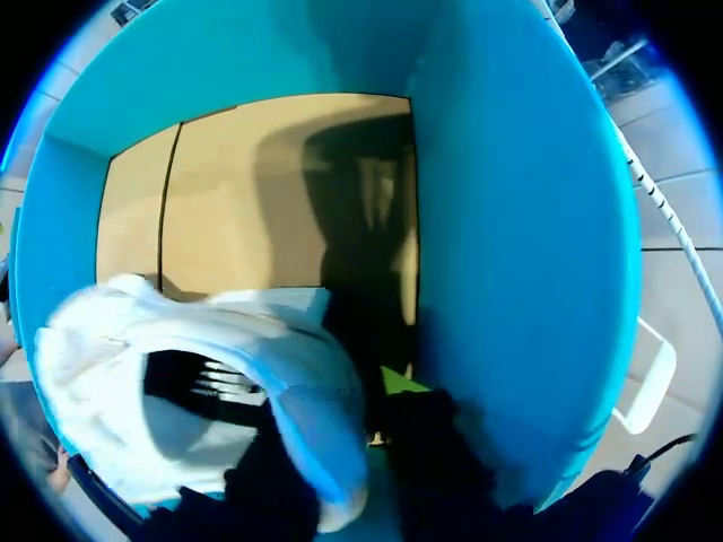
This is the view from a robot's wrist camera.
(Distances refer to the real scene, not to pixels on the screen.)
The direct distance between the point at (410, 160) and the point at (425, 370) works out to 140 millimeters.
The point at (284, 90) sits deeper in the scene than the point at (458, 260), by 45 millimeters.
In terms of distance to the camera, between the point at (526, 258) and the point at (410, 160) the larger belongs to the point at (410, 160).
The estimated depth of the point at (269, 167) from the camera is 151 millimeters.
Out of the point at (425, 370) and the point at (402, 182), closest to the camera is the point at (425, 370).
